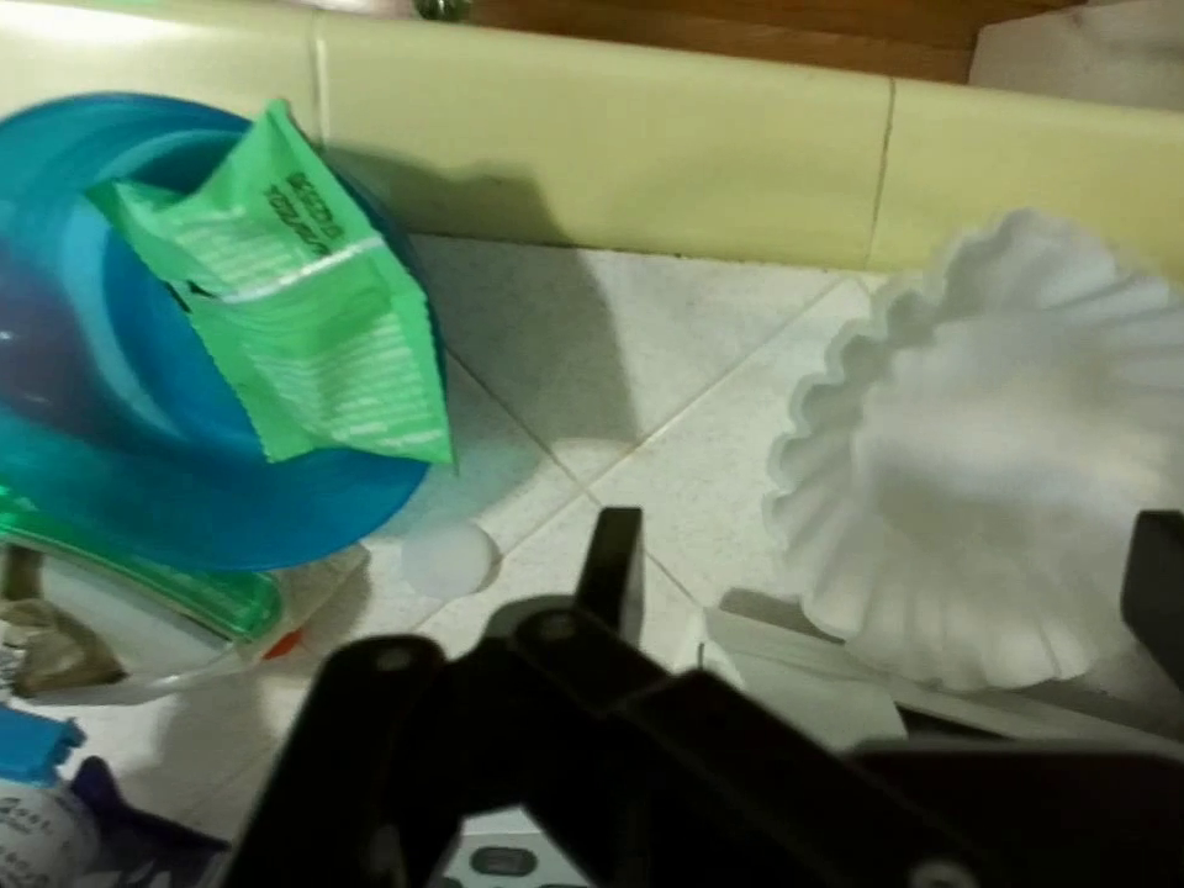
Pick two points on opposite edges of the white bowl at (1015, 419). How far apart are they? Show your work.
Actual size: about 13.3 cm
Edges: (834, 637), (1181, 290)
Size in pixels = sqrt((1181 - 834)^2 + (637 - 290)^2) = 491 px
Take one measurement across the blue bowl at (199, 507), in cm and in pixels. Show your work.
Actual size: about 11.9 cm
Edges: (18, 113), (256, 569)
Size in pixels = sqrt((256 - 18)^2 + (569 - 113)^2) = 514 px
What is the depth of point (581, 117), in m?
0.25
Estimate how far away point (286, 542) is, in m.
0.25
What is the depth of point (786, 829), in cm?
7.5
